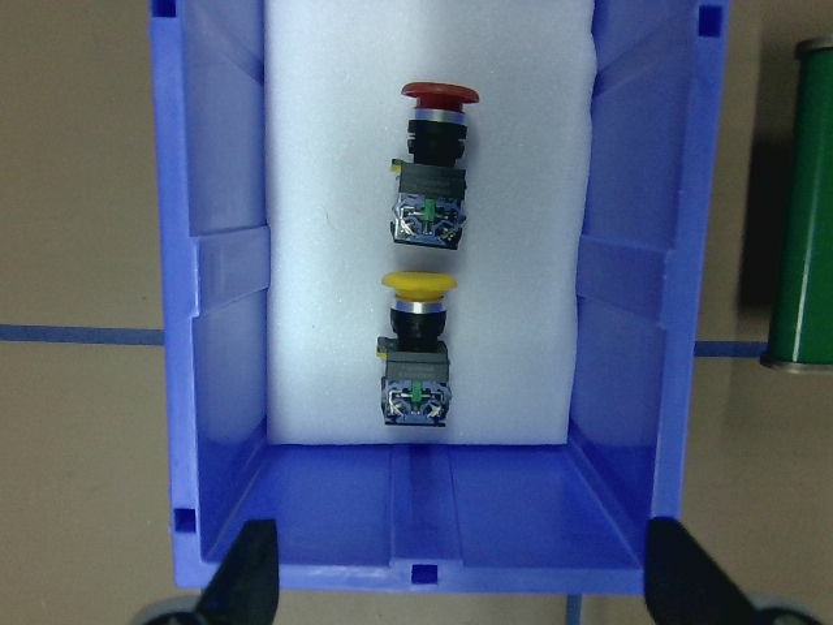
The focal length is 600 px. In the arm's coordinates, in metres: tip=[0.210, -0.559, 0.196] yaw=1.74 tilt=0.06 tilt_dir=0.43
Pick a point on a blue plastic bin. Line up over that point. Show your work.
Blue plastic bin: at (215, 262)
Where the gripper would land: (439, 379)
Gap right in the image ≈ -0.096 m
Gap up in the image ≈ 0.064 m
Image right, in the arm's axes = (cos(yaw), sin(yaw)) = (cos(1.74), sin(1.74)) = (-0.168, 0.986)
Image up, in the arm's axes = (-sin(yaw), cos(yaw)) = (-0.986, -0.168)
Move = gap right · image right + gap up · image up = -0.096 · (-0.168, 0.986) + 0.064 · (-0.986, -0.168) = (-0.047, -0.105) m
Goal = tip + move = (0.210, -0.559) + (-0.047, -0.105) = (0.163, -0.664) m
Length of the move = √((-0.047)² + (-0.105)²) = 0.115 m
Already lined up (within 0.02 m)? 0.115 ≥ 0.02, so no
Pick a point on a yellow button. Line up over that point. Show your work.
Yellow button: at (417, 352)
Where the gripper would land: (439, 379)
Gap right in the image ≈ -0.012 m
Gap up in the image ≈ 0.013 m
Image right, in the arm's axes = (cos(yaw), sin(yaw)) = (cos(1.74), sin(1.74)) = (-0.168, 0.986)
Image up, in the arm's axes = (-sin(yaw), cos(yaw)) = (-0.986, -0.168)
Move = gap right · image right + gap up · image up = -0.012 · (-0.168, 0.986) + 0.013 · (-0.986, -0.168) = (-0.011, -0.014) m
Goal = tip + move = (0.210, -0.559) + (-0.011, -0.014) = (0.199, -0.573) m
Length of the move = √((-0.011)² + (-0.014)²) = 0.018 m
Already lined up (within 0.02 m)? 0.018 < 0.02, so yes
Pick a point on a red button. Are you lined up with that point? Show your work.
Red button: at (430, 164)
Where the gripper would land: (439, 379)
Gap right in the image ≈ -0.005 m
Gap up in the image ≈ 0.107 m
Image right, in the arm's axes = (cos(yaw), sin(yaw)) = (cos(1.74), sin(1.74)) = (-0.168, 0.986)
Image up, in the arm's axes = (-sin(yaw), cos(yaw)) = (-0.986, -0.168)
Move = gap right · image right + gap up · image up = -0.005 · (-0.168, 0.986) + 0.107 · (-0.986, -0.168) = (-0.105, -0.023) m
Goal = tip + move = (0.210, -0.559) + (-0.105, -0.023) = (0.105, -0.582) m
Length of the move = √((-0.105)² + (-0.023)²) = 0.107 m
Lined up (within 0.02 m)? 0.107 ≥ 0.02, so no
